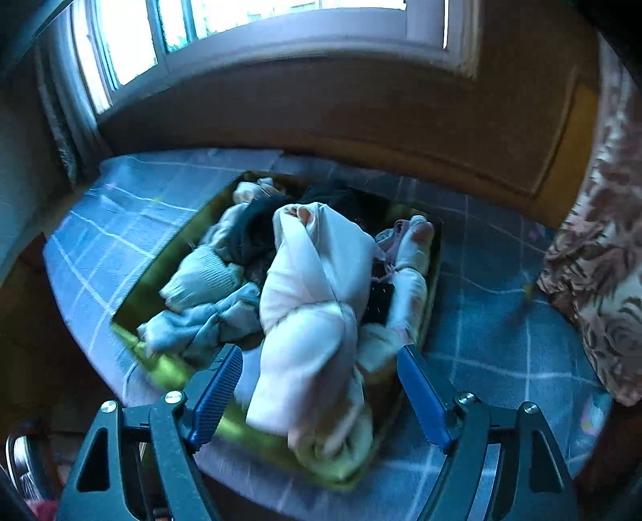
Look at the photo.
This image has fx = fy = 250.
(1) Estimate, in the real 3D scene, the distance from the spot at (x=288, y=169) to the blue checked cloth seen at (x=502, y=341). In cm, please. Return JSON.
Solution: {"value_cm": 38.9}
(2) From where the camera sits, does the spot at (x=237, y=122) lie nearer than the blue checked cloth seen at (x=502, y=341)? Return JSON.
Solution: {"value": false}
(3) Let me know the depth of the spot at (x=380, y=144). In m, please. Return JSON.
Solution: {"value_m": 0.351}
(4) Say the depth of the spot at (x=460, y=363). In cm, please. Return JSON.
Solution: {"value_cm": 20.0}
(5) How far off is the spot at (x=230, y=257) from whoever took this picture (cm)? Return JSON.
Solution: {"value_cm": 26.1}
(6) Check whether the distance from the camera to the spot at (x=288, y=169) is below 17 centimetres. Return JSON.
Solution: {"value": false}
